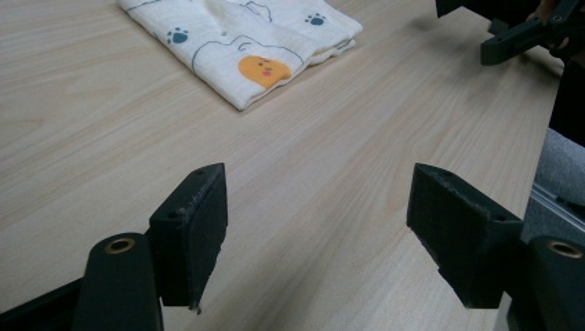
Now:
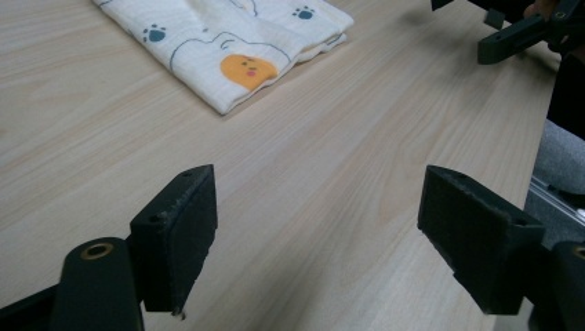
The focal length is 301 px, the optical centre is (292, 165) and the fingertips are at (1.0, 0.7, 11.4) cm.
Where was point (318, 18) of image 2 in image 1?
[328, 24]
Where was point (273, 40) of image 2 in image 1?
[287, 44]
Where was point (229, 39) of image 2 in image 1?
[246, 42]
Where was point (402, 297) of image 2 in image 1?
[400, 291]
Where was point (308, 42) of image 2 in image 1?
[320, 45]
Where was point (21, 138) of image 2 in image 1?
[58, 127]
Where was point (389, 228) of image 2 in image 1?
[396, 219]
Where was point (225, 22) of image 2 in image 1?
[243, 26]
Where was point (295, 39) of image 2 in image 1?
[308, 43]
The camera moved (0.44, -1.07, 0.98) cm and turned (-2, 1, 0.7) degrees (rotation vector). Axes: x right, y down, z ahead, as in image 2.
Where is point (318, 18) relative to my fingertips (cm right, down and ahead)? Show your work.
In image 1: (328, 24)
Lens distortion: small
Without the rotation = (328, 24) rotated by (2, -1, -0.7) degrees = (321, 11)
Disparity in y = 11 - 18 = -7 px, too small to triangulate
Depth ≈ 23.9 cm
Right of the camera = (x - centre x) × depth / focal length = (318 - 292) × 23.9 / 301 = 2.1 cm
Down from the camera = (y - centre y) × depth / focal length = (18 - 165) × 23.9 / 301 = -11.7 cm
From the fingertips = (right, down, depth) - fingertips = (2.1, -11.7, 23.9) - (1.0, 0.7, 11.4) = (1.1, -12.4, 12.5) cm
Between the fingers? no
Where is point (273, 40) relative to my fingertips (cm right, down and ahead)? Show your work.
In image 1: (287, 44)
Lens distortion: small
Without the rotation = (287, 44) rotated by (2, -1, -0.7) degrees = (280, 32)
Disparity in y = 32 - 40 = -8 px, too small to triangulate
Depth ≈ 21.2 cm
Right of the camera = (x - centre x) × depth / focal length = (273 - 292) × 21.2 / 301 = -1.3 cm
Down from the camera = (y - centre y) × depth / focal length = (40 - 165) × 21.2 / 301 = -8.8 cm
From the fingertips = (right, down, depth) - fingertips = (-1.3, -8.8, 21.2) - (1.0, 0.7, 11.4) = (-2.3, -9.5, 9.8) cm
Between the fingers? no
